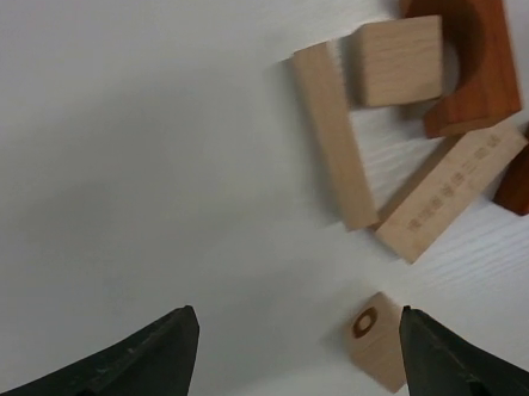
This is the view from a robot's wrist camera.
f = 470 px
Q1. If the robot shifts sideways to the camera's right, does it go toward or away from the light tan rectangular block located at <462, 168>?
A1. toward

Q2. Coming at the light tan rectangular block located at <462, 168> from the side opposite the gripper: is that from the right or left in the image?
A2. right

